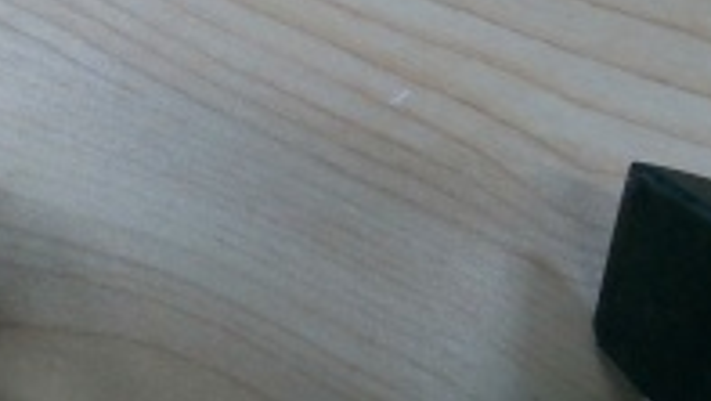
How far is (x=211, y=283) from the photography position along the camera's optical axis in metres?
0.104

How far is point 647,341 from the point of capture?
0.091 meters

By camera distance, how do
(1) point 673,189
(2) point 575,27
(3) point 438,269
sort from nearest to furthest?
(1) point 673,189 → (3) point 438,269 → (2) point 575,27

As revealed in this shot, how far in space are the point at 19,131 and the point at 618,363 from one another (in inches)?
3.38

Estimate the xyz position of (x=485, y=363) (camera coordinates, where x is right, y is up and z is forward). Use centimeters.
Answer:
(1.6, -2.1, 10.7)

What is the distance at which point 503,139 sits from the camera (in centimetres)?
12.2

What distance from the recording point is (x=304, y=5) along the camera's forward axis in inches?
4.95

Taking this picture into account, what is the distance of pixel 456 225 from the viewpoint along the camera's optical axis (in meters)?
0.114

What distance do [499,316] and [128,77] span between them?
6.3 cm

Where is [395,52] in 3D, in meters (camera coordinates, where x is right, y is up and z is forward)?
(0.006, 0.023, 0.125)

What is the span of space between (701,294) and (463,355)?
32 millimetres

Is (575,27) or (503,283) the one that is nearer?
(503,283)

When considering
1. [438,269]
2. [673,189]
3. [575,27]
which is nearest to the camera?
[673,189]

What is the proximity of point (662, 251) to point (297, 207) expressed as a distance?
0.045 m

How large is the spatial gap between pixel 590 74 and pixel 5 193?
0.090 m

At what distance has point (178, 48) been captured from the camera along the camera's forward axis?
118 millimetres

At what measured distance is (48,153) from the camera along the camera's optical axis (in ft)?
0.352

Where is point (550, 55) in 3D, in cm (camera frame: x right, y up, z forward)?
(3.0, 2.3, 13.0)

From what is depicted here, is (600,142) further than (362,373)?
Yes

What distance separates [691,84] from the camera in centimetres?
13.2

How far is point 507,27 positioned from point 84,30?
67 mm

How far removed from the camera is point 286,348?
0.102 metres
